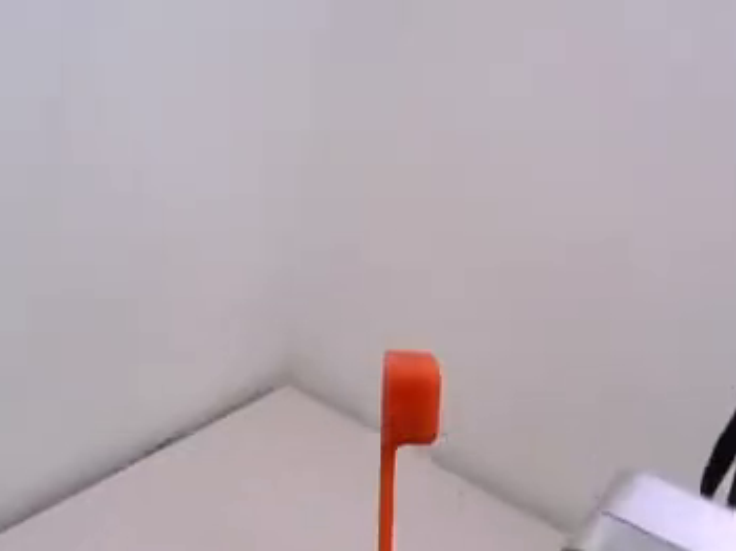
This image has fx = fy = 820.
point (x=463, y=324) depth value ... 94.1cm
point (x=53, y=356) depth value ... 63.6cm
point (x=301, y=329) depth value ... 102.9cm
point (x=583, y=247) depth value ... 87.4cm
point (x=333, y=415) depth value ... 100.9cm
